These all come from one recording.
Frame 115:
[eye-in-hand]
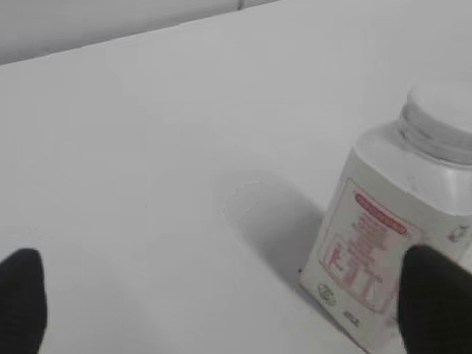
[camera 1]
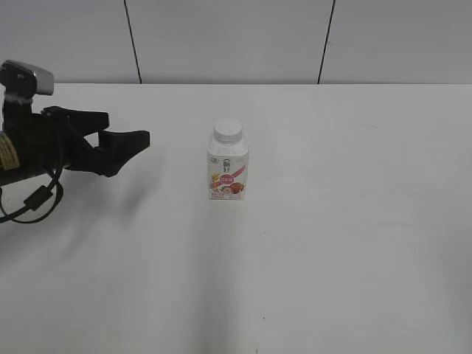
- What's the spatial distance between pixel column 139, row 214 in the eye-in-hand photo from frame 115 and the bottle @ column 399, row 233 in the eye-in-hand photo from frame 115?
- 166 millimetres
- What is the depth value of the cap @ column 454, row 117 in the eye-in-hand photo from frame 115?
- 219 millimetres
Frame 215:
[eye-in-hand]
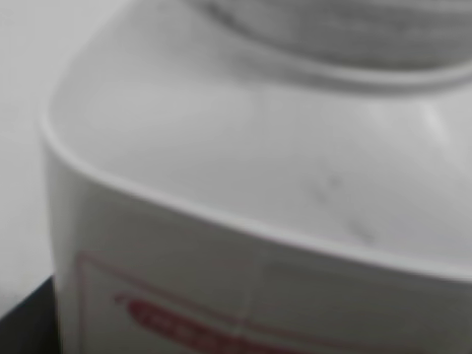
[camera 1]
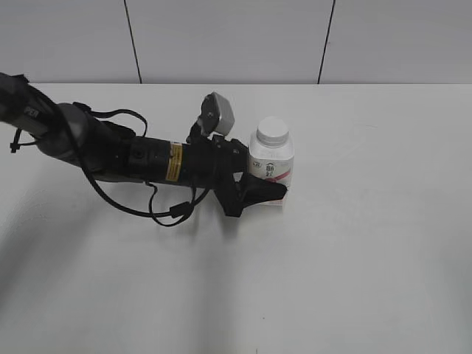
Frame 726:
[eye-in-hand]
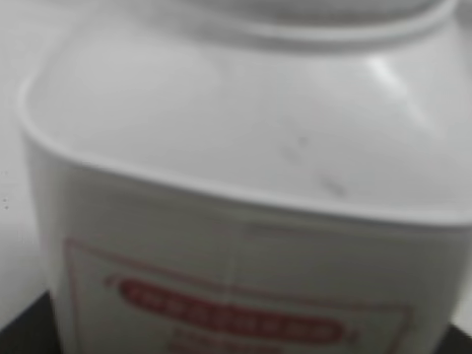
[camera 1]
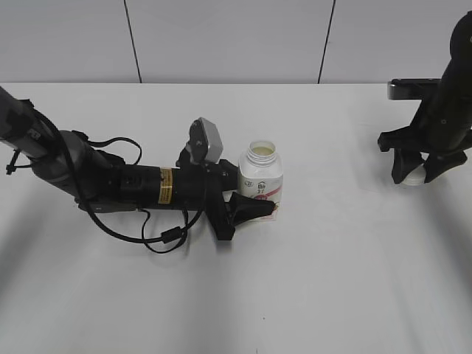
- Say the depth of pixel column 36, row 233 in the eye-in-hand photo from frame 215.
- 197 millimetres
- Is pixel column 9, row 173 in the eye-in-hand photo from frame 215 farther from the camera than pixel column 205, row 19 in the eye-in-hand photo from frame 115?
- no
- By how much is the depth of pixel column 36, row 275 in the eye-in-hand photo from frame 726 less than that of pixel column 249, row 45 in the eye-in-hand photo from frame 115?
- 368 millimetres
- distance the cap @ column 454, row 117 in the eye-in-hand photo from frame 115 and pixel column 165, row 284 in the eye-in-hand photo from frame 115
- 178 millimetres
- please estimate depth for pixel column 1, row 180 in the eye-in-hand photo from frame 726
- 180 millimetres
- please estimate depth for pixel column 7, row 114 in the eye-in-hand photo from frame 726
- 201 millimetres
